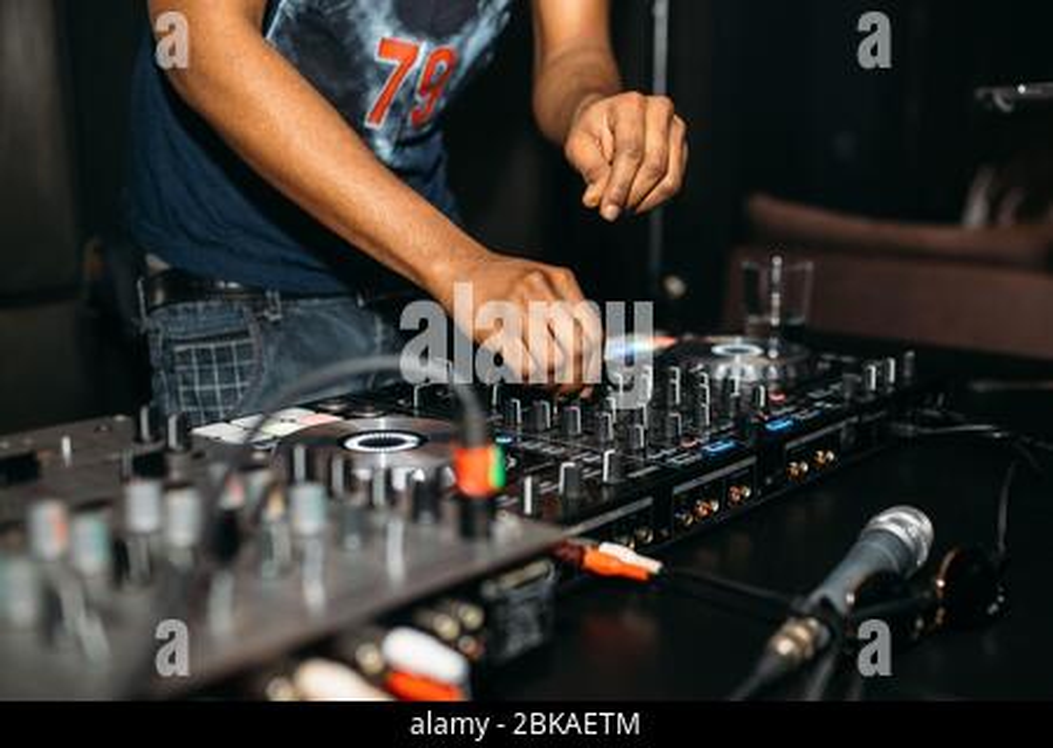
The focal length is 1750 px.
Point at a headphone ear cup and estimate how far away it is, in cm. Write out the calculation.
Pixel: (969, 590)
Opposite edges: (969, 548), (969, 627)
Apparent size = 627 − 548 = 79 px
True size ≈ 5.9 cm
Distance = focal length × true size / apparent size = 1750 × 5.9 / 79 = 130.7 cm
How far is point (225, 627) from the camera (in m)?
1.05
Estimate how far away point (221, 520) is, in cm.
113.0
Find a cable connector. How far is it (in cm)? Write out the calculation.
Pixel: (609, 562)
Opposite edges: (558, 550), (658, 571)
Apparent size = √((658 − 558)² + (571 − 550)²) = 102 px
True size ≈ 7.8 cm
Distance = focal length × true size / apparent size = 1750 × 7.8 / 102 = 133.8 cm
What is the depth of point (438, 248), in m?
1.54
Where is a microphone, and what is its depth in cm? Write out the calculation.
Pixel: (838, 590)
Opposite edges: (738, 697), (920, 513)
Apparent size = √((920 − 738)² + (697 − 513)²) = 259 px
True size ≈ 19.8 cm
Distance = focal length × true size / apparent size = 1750 × 19.8 / 259 = 133.8 cm
